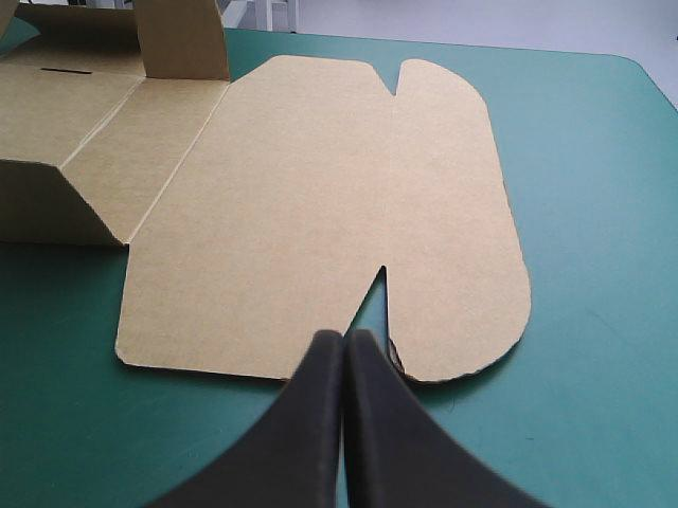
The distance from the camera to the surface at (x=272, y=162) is 0.47 metres.
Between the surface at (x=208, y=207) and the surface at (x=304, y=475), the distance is 0.36 metres.
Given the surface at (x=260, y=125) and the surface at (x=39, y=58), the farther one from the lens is the surface at (x=39, y=58).
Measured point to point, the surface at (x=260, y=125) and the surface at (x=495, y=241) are 0.26 metres apart.
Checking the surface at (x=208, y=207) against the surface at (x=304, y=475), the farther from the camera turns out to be the surface at (x=208, y=207).
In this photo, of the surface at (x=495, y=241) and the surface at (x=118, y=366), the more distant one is the surface at (x=495, y=241).
